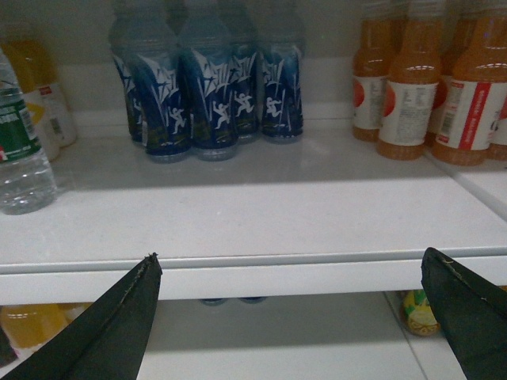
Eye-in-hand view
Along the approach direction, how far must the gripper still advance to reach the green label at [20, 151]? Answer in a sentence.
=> Along where the gripper points, the separation between its tips and the green label at [20, 151] is 22.8 cm.
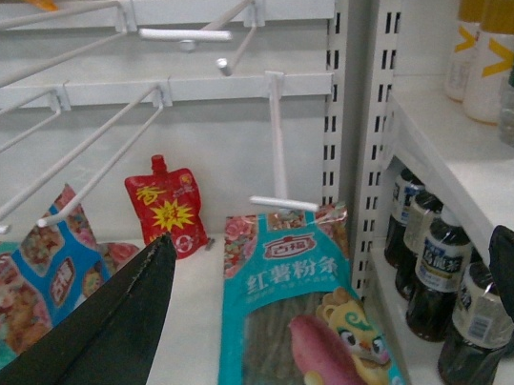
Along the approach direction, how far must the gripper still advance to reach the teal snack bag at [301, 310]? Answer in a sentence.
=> Along where the gripper points, the separation between its tips and the teal snack bag at [301, 310] is 22.4 cm.
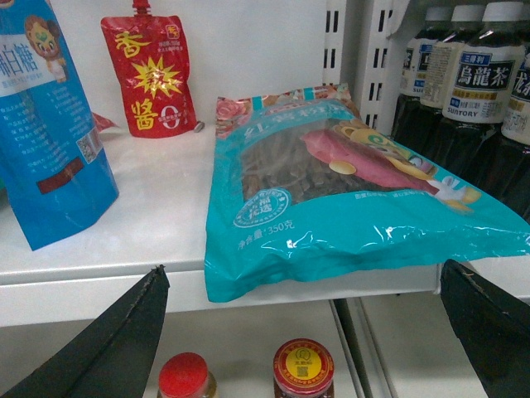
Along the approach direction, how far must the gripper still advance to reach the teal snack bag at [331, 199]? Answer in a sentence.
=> Along where the gripper points, the separation between its tips and the teal snack bag at [331, 199] is 11.2 cm.
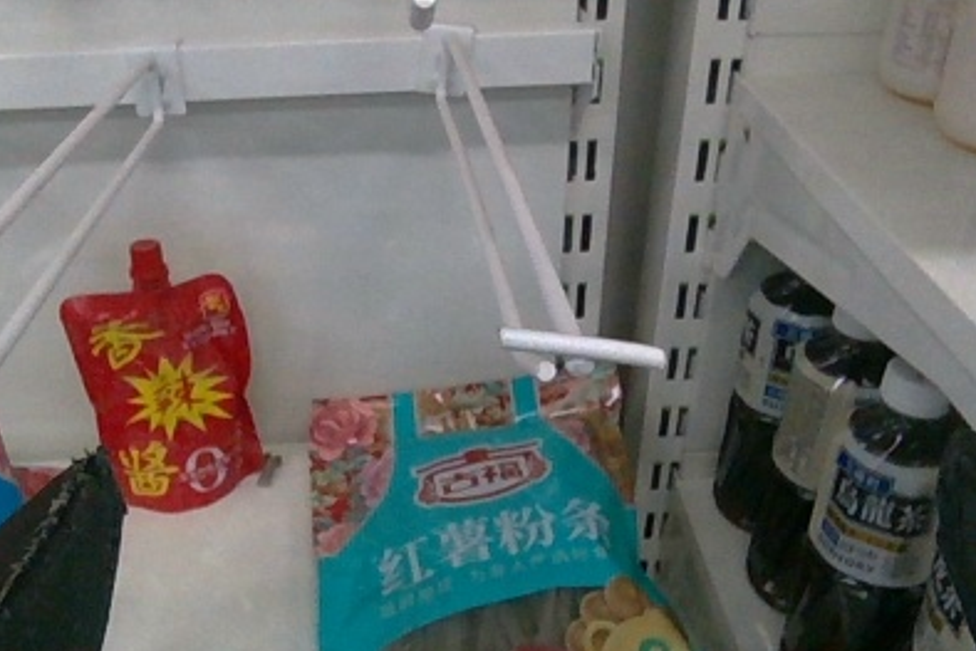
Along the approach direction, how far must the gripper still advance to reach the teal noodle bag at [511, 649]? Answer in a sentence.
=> Along where the gripper points, the separation between its tips and the teal noodle bag at [511, 649] is 22.7 cm.
